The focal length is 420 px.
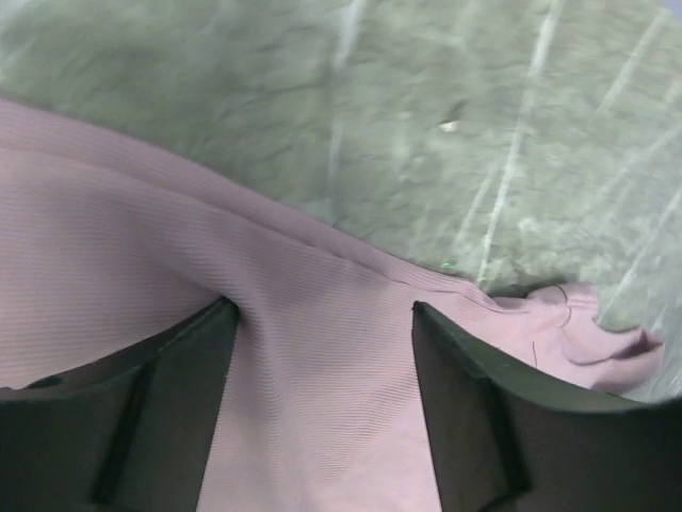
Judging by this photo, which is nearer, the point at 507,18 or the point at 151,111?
the point at 151,111

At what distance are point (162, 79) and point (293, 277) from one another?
0.080m

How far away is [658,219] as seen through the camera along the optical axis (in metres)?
0.310

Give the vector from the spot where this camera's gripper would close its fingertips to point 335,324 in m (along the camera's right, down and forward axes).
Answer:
(0.004, 0.011, 0.033)

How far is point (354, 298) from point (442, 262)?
52 mm

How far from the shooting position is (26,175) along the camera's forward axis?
10.7cm

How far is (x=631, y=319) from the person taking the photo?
0.358 metres

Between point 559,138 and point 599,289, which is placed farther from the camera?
point 599,289

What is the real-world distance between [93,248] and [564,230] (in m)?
0.245

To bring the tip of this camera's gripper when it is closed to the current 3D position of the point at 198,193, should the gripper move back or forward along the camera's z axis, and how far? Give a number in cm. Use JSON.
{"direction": "back", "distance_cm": 2.1}

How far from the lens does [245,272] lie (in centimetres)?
14.7

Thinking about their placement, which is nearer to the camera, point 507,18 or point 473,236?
point 507,18

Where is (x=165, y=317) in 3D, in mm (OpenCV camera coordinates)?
(-58, 20, 139)

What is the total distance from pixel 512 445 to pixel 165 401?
7.1cm

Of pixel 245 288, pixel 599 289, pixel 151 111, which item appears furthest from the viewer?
pixel 599 289

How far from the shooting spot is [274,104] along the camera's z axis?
13.4 centimetres

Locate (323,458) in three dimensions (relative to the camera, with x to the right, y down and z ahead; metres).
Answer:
(-0.008, 0.102, 0.213)

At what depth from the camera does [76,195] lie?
0.369ft

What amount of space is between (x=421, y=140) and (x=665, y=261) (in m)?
0.305

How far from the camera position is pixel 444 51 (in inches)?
6.26

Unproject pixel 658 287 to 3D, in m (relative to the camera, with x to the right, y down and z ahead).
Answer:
(0.280, 0.025, 0.362)

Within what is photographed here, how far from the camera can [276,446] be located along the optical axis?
19.0cm

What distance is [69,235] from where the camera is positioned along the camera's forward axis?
0.116 metres

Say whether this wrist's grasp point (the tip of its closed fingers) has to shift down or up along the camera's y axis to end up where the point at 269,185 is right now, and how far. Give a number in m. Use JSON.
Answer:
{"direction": "up", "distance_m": 0.043}

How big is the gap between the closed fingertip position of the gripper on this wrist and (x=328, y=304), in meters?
0.027

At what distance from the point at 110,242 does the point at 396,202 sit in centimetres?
10.8

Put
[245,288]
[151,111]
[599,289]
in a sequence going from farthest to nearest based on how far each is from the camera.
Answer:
1. [599,289]
2. [245,288]
3. [151,111]
